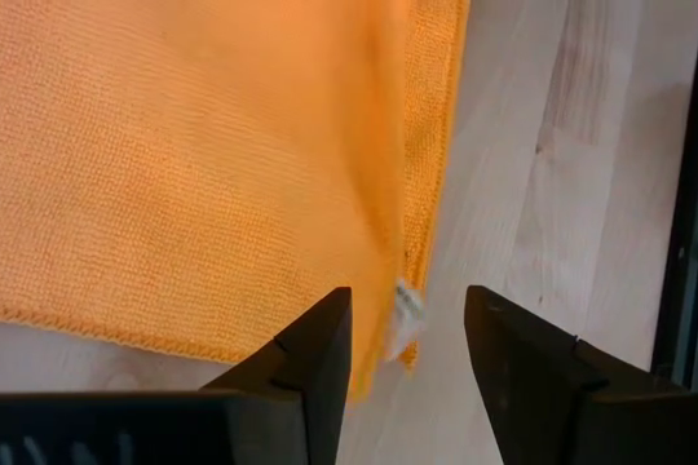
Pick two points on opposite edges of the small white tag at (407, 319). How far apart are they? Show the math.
True size ≈ 2.6 cm
Opposite edges: (401, 353), (413, 288)
Size in the image = √((413 - 401)² + (353 - 288)²) = 66 px
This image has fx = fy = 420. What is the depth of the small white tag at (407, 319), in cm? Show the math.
Depth = focal length × true size / size in the image = 420 × 2.6 / 66 = 16.5 cm
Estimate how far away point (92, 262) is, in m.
0.135
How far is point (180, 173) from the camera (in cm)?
14.6
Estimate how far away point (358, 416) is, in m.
0.158
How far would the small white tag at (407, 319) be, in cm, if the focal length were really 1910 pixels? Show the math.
Depth = focal length × true size / size in the image = 1910 × 2.6 / 66 = 75.2 cm
